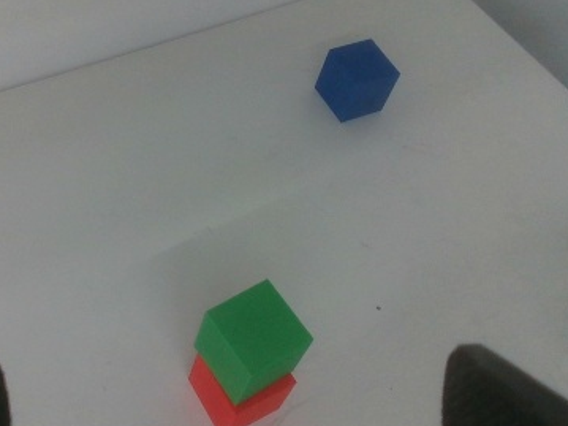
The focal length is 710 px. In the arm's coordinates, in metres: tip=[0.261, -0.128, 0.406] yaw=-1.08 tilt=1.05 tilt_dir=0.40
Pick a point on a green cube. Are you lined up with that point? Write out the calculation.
Green cube: pixel (252, 341)
Spot straight below the gripper: below the picture
Offset right in the picture ≈ 0.056 m
Offset up in the picture ≈ 0.156 m
Picture right, in the arm's axes = (cos(yaw), sin(yaw)) = (cos(-1.08), sin(-1.08)) = (0.471, -0.882)
Picture up, in the arm's axes = (-sin(yaw), cos(yaw)) = (0.882, 0.471)
Move = offset right × picture right + offset up × picture up = 0.056 × (0.471, -0.882) + 0.156 × (0.882, 0.471) = (0.164, 0.024) m
Target = tip + move = (0.261, -0.128) + (0.164, 0.024) = (0.425, -0.104) m
Length of the move = √(0.164² + 0.024²) = 0.166 m
Lined up (within 0.02 m)? 0.166 ≥ 0.02, so no
